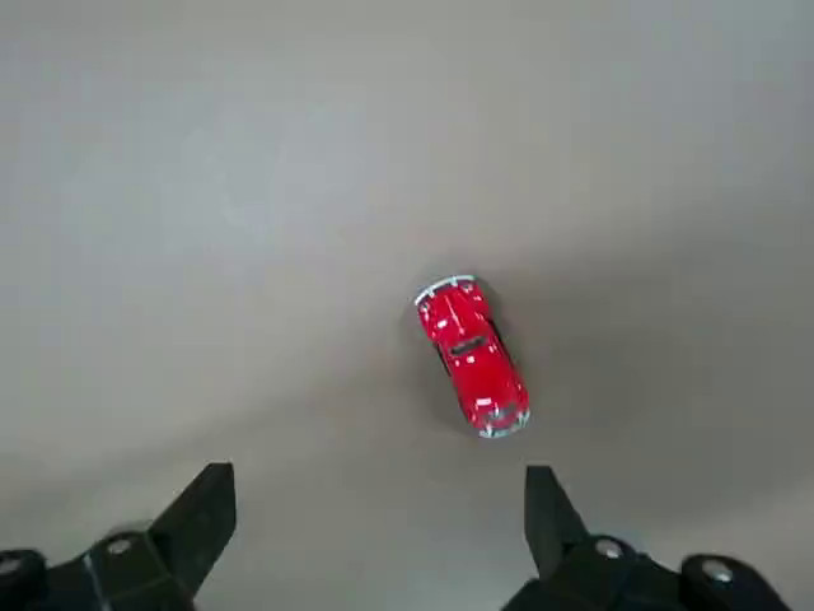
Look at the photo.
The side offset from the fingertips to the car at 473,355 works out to 1.9 inches to the right.
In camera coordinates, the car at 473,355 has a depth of 12.6 inches.
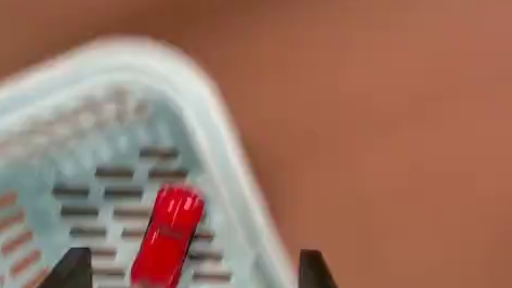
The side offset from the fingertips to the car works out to 1.6 inches to the left.
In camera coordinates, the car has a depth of 14.4 inches.
